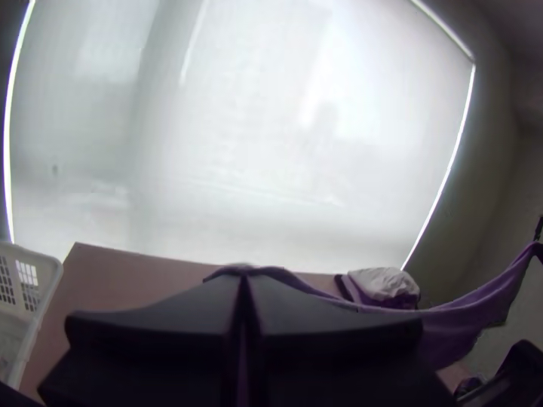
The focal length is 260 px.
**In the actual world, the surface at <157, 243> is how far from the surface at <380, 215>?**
roughly 91.3 cm

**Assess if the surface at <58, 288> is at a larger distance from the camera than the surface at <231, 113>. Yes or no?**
no

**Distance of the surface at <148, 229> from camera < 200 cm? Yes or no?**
yes

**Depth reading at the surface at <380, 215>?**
roughly 108.2 cm

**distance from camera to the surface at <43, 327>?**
roughly 33.2 cm

